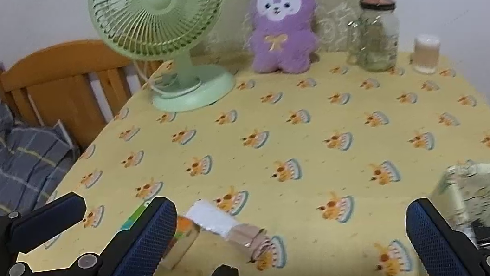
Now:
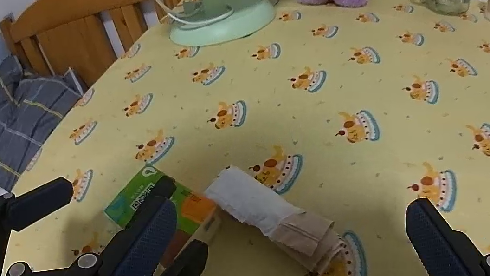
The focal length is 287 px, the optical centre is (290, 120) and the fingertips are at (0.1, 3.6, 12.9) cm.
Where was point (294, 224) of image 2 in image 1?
[240, 229]
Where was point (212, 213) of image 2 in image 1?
[190, 227]
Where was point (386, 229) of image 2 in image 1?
[300, 233]
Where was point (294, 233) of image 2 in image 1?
[240, 234]
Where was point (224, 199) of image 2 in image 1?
[197, 218]
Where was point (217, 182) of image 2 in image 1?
[193, 209]
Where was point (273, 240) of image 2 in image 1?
[228, 240]
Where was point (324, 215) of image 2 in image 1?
[259, 226]
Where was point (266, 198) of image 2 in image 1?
[224, 217]
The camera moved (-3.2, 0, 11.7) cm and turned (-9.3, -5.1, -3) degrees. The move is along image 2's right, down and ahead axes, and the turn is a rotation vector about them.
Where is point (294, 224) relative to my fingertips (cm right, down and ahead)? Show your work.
Match in image 1: (240, 229)
Lens distortion: too large to triangulate
Depth ≈ 15.6 cm
Right of the camera ≈ 0.2 cm
Down from the camera ≈ 5.9 cm
Offset = (right, down, depth) - fingertips = (0.2, 5.9, 15.6) - (0.1, 3.6, 12.9) = (0.1, 2.3, 2.7) cm
Would closing now pinch that exact spot? no
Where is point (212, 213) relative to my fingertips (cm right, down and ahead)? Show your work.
Match in image 1: (190, 227)
Lens distortion: too large to triangulate
Depth ≈ 16.5 cm
Right of the camera ≈ -4.8 cm
Down from the camera ≈ 5.8 cm
Offset = (right, down, depth) - fingertips = (-4.8, 5.8, 16.5) - (0.1, 3.6, 12.9) = (-4.9, 2.2, 3.6) cm
Would closing now pinch that exact spot? no
